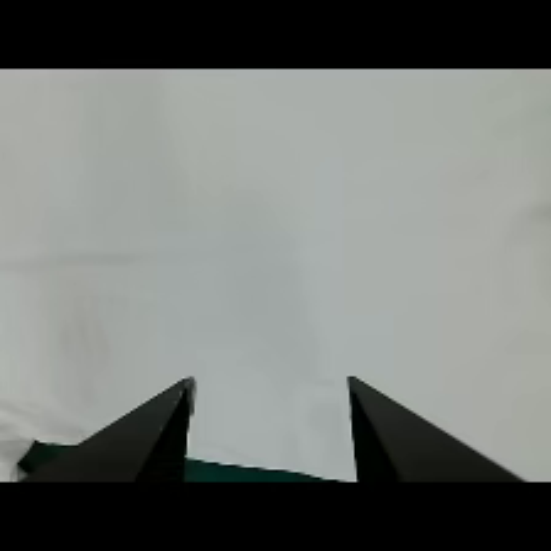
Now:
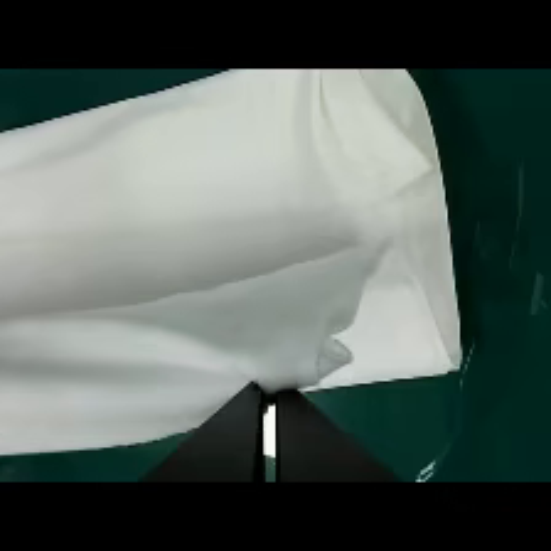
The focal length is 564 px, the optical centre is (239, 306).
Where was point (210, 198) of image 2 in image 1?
out of view
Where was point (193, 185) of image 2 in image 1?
out of view
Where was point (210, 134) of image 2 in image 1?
out of view
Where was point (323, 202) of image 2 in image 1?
out of view
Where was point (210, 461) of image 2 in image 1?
on the gripper
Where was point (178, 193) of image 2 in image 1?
out of view
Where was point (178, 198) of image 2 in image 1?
out of view
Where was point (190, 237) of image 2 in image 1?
out of view
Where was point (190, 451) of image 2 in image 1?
on the gripper
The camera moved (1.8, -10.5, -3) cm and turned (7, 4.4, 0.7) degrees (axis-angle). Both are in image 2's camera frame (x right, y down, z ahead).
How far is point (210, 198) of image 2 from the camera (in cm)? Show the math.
Same point in image 1: out of view, so can't triangulate
Estimated depth: about 28.7 cm
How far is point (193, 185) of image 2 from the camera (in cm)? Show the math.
Same point in image 1: out of view, so can't triangulate
Estimated depth: about 28.8 cm
